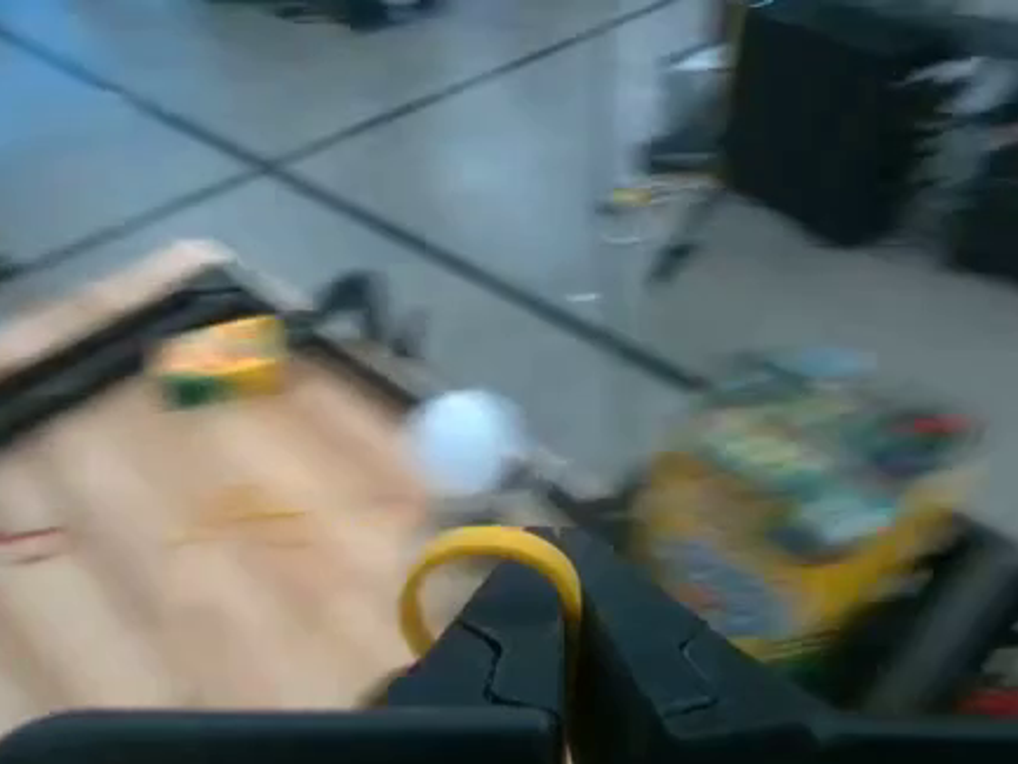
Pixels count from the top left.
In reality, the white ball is 6.2 cm wide.
